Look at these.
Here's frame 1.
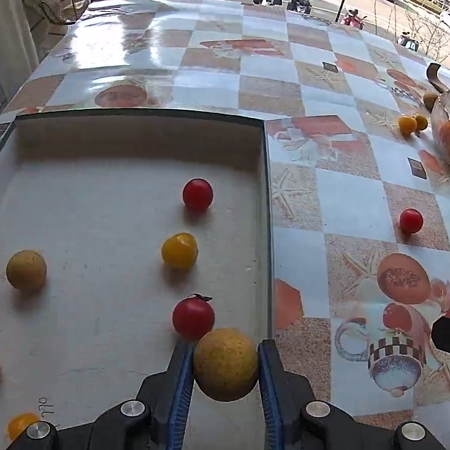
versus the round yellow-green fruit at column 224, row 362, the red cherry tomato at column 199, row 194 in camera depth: farther
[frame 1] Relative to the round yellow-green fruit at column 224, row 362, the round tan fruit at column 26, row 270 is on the left in the image.
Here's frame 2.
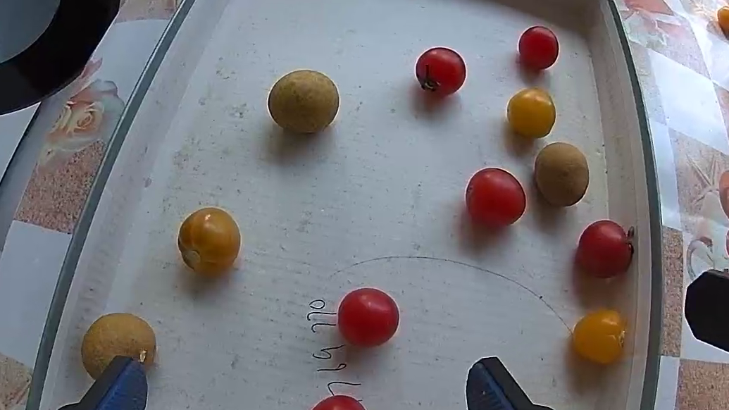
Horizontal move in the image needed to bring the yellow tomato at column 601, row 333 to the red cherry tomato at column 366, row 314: left.
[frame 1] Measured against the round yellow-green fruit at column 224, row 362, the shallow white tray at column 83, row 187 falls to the left in the image.
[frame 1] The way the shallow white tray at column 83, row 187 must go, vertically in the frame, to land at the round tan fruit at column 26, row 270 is down.
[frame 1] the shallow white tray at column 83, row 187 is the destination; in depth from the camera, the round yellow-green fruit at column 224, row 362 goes farther
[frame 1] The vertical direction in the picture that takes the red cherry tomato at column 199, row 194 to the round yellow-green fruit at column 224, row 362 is down.
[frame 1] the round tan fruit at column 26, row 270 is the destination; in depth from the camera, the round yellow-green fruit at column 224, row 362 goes farther
